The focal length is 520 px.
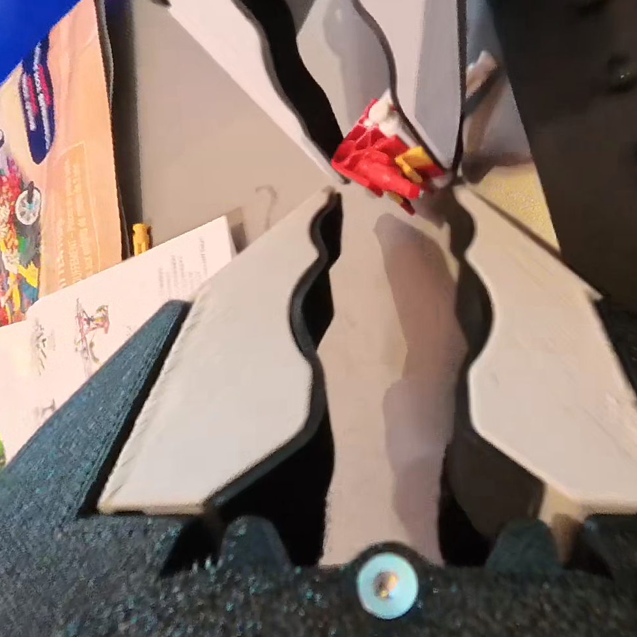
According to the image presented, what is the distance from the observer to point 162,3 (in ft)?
0.42

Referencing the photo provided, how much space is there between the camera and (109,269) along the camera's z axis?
23.6cm

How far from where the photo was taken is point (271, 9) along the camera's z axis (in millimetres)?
124

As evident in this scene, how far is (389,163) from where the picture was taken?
13.3cm

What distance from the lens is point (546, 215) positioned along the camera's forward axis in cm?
13.0

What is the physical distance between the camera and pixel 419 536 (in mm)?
156

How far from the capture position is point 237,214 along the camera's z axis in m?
0.21

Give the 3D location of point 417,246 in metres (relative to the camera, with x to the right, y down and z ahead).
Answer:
(0.032, -0.024, 0.156)

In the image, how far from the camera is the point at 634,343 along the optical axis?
7.9 cm

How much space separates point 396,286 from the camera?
0.16 meters
